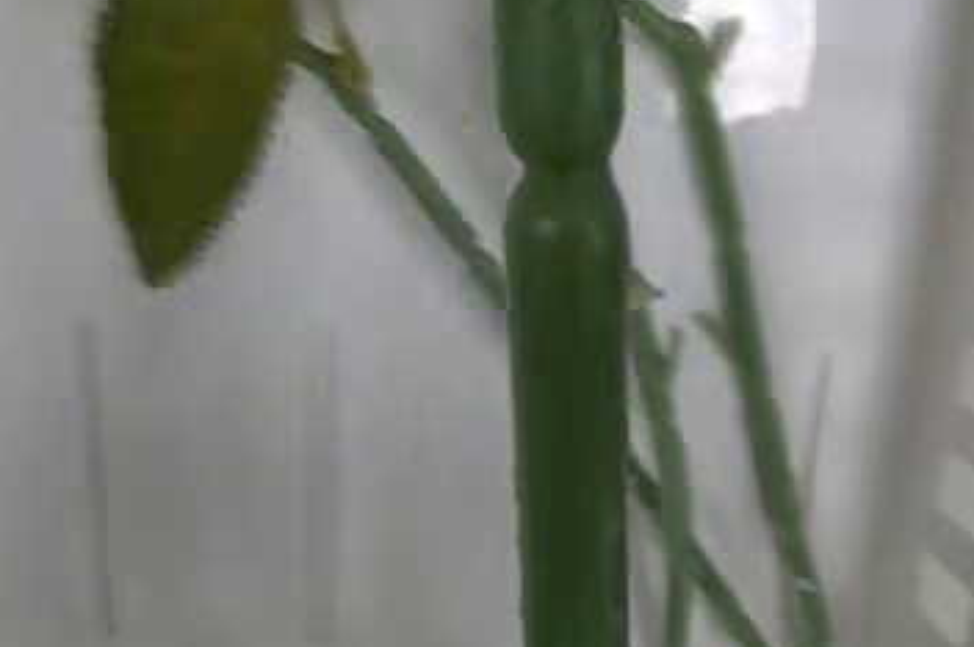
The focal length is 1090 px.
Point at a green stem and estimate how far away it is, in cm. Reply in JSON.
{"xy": [693, 70], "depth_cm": 21.7}
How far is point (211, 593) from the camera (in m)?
0.244
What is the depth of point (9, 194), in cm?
21.4
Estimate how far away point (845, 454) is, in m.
0.245
